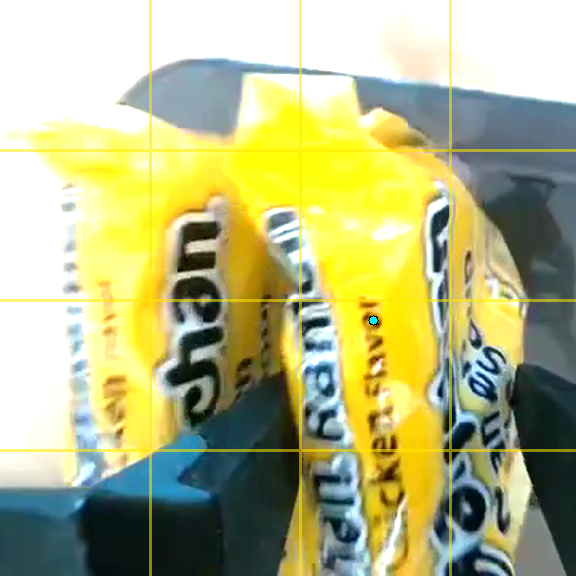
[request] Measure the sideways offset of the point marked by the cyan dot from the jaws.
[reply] Approximately 0.8 cm left.
